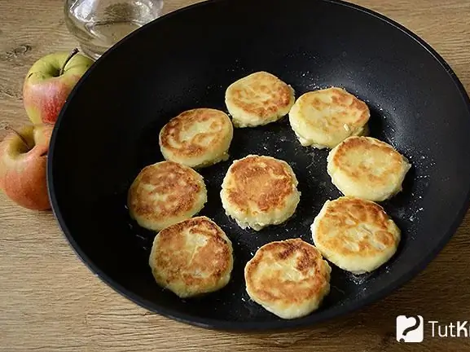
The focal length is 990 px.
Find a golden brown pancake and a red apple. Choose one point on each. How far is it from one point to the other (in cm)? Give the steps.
Golden brown pancake: at (355, 234), depth ~ 66.4 cm
Red apple: at (52, 84), depth ~ 72.3 cm
Offset in the image plane ~ 24.0 cm
Depth offset = 72.3 - 66.4 = 5.9 cm
Straight-line distance = sqrt(offset in the image plane**2 + depth offset**2) = sqrt(24.0**2 + 5.9**2) = 24.7 cm
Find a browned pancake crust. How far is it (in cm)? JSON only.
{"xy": [283, 283], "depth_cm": 63.8}
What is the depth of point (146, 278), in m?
0.66
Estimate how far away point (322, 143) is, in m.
0.73
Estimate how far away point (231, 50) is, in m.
0.77
